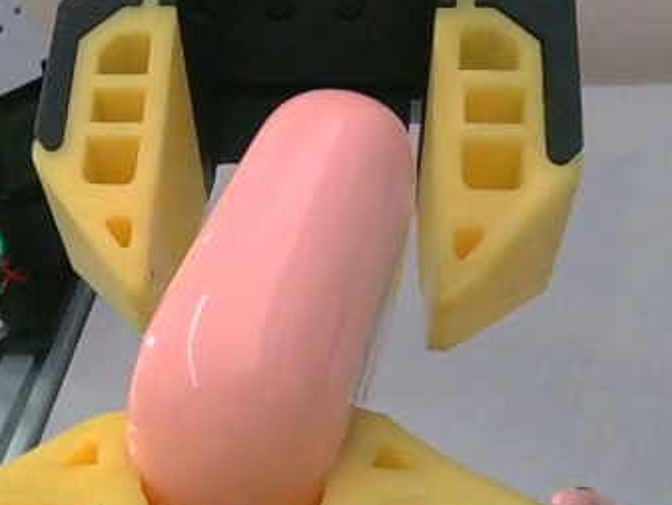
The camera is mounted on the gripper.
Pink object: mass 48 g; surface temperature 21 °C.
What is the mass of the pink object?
The pink object's mass is given as 48 g.
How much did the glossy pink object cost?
I can't tell its price from the photo.
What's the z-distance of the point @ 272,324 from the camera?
2.9 in
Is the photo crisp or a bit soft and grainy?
A bit soft and grainy.
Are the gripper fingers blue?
No, they're yellow.
